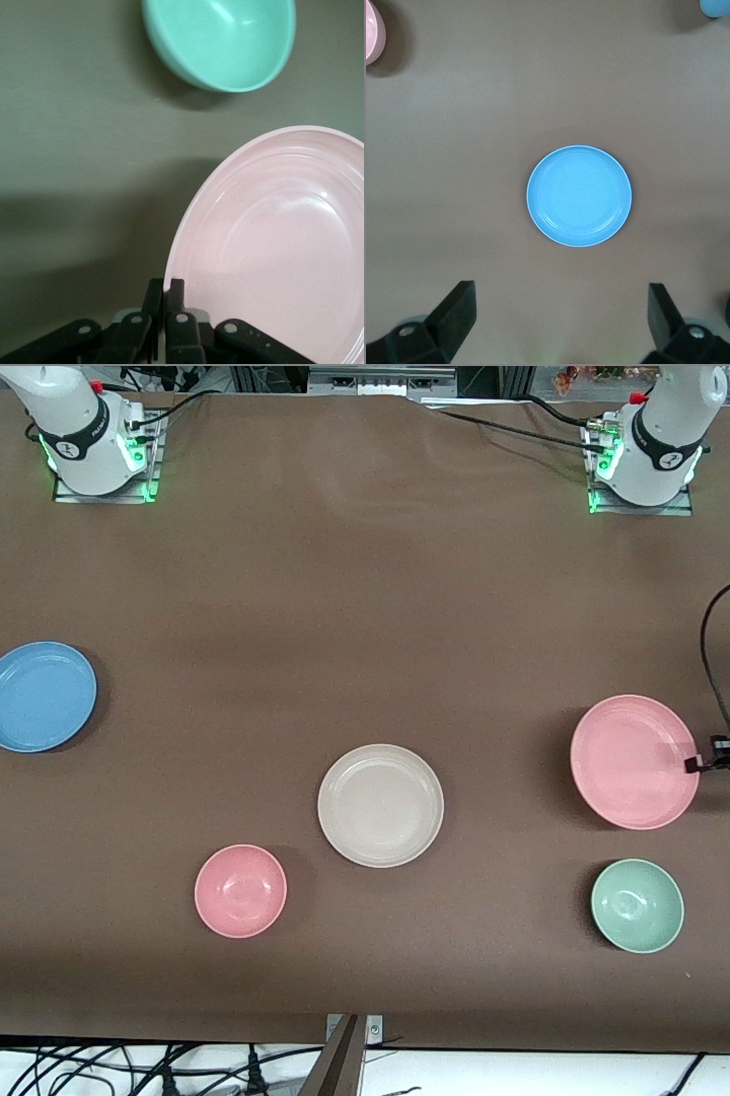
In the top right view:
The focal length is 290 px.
The distance from the fingertips to the blue dish near x=579, y=195 is 41 centimeters.
